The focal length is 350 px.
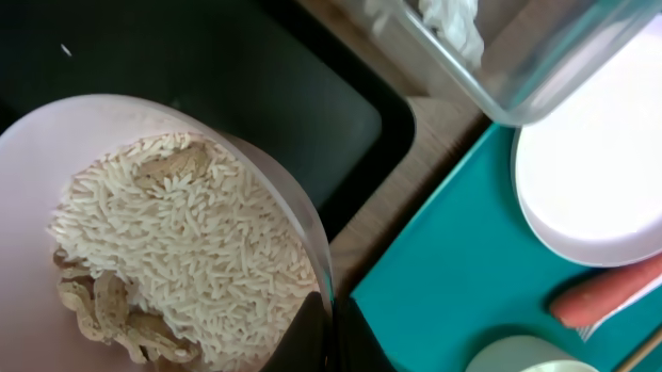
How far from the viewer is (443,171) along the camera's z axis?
267 millimetres

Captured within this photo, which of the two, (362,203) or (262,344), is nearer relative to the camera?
(262,344)

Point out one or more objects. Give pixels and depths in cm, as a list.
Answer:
- rice bowl [32,163]: 9.8 cm

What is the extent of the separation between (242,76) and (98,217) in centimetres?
14.5

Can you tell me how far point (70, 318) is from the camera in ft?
0.38

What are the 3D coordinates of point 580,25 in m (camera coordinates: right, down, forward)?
(0.178, -0.115, 0.244)

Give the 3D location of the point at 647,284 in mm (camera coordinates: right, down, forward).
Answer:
(265, 82, 287)

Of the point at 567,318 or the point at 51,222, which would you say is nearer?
the point at 51,222

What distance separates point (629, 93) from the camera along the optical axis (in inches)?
10.27

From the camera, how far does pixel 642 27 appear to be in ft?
0.53

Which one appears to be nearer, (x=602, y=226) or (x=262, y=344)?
(x=262, y=344)

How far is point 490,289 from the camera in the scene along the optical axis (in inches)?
11.64

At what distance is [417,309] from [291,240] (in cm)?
21.7

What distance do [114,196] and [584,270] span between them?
35.5 centimetres

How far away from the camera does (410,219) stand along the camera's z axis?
267mm

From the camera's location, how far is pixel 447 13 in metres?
0.22

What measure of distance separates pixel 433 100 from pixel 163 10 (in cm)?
18.9

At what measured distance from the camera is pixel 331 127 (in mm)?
245
